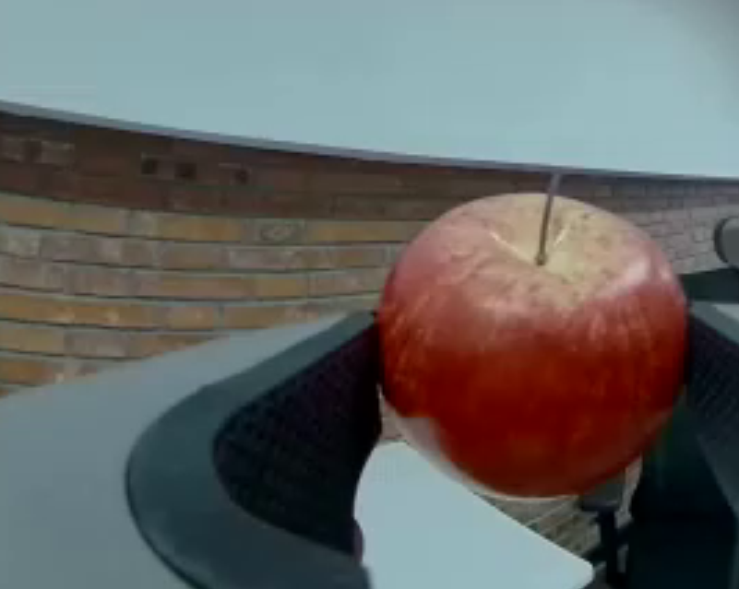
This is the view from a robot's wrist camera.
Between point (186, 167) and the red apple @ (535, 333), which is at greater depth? point (186, 167)
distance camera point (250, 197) 931 mm
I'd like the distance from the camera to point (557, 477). 82 mm
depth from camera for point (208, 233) 911 mm
